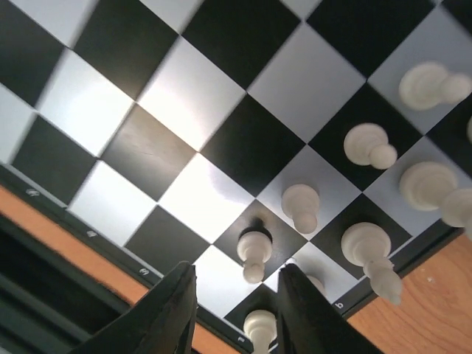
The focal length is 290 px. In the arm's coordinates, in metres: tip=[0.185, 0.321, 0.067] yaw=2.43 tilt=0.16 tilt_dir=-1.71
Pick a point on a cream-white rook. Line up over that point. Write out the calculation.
Cream-white rook: pixel (428, 85)
Spot straight below the gripper: (247, 226)
Gap right in the image ~ 0.061 m
Gap up in the image ~ 0.061 m
Image right, in the arm's axes = (cos(yaw), sin(yaw)) = (cos(2.43), sin(2.43)) = (-0.757, 0.653)
Image up, in the arm's axes = (-sin(yaw), cos(yaw)) = (-0.653, -0.757)
Move = gap right * image right + gap up * image up = 0.061 * (-0.757, 0.653) + 0.061 * (-0.653, -0.757) = (-0.086, -0.006) m
New position = tip + move = (0.185, 0.321) + (-0.086, -0.006) = (0.099, 0.315) m
Distance to move = sqrt((-0.086)**2 + (-0.006)**2) = 0.086 m
Lined up before the move (within 0.02 m)? 0.086 >= 0.02, so no
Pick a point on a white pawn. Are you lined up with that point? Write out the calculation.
White pawn: pixel (367, 147)
Spot straight below the gripper: (247, 226)
Gap right in the image ~ 0.042 m
Gap up in the image ~ 0.040 m
Image right, in the arm's axes = (cos(yaw), sin(yaw)) = (cos(2.43), sin(2.43)) = (-0.757, 0.653)
Image up, in the arm's axes = (-sin(yaw), cos(yaw)) = (-0.653, -0.757)
Move = gap right * image right + gap up * image up = 0.042 * (-0.757, 0.653) + 0.040 * (-0.653, -0.757) = (-0.058, -0.003) m
New position = tip + move = (0.185, 0.321) + (-0.058, -0.003) = (0.127, 0.318) m
Distance to move = sqrt((-0.058)**2 + (-0.003)**2) = 0.058 m
Lined up (within 0.02 m)? 0.058 >= 0.02, so no
